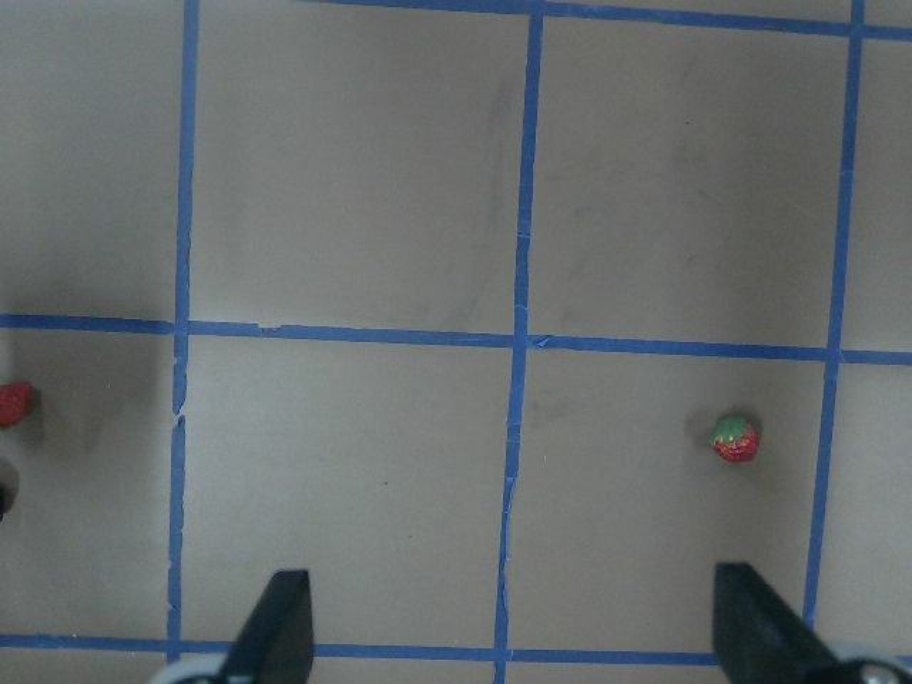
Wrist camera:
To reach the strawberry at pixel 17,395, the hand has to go left.
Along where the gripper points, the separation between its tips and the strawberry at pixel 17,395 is 291 millimetres.
